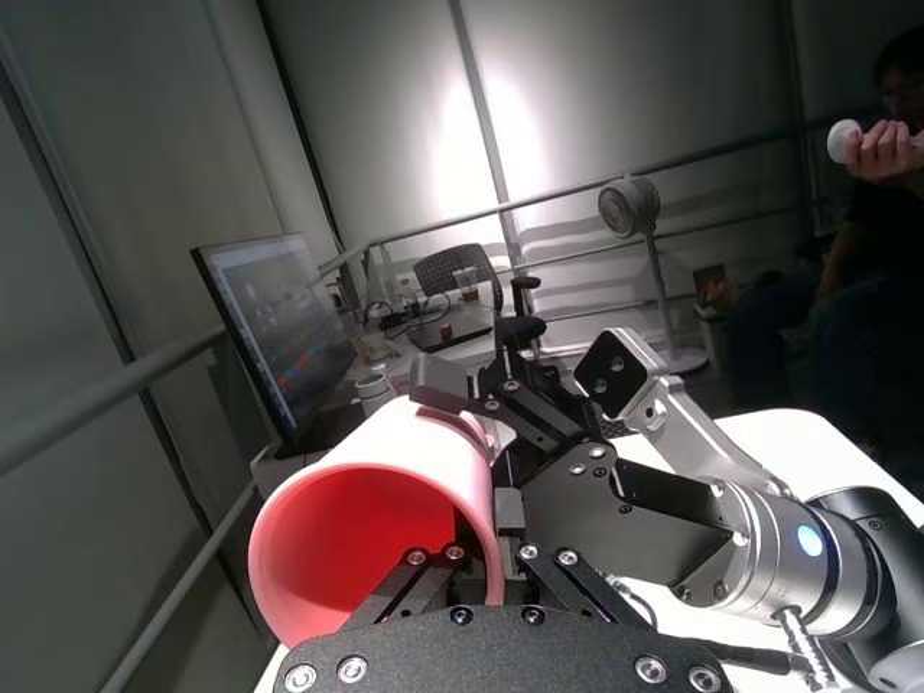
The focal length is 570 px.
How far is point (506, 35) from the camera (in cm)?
282.0
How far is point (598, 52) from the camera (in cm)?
279.1
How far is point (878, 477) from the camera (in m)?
0.547
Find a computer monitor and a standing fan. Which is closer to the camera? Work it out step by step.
Computer monitor: pixel (273, 328), depth: about 107.3 cm
Standing fan: pixel (633, 201), depth: about 260.6 cm
Comparison: 107.3 < 260.6
Answer: computer monitor
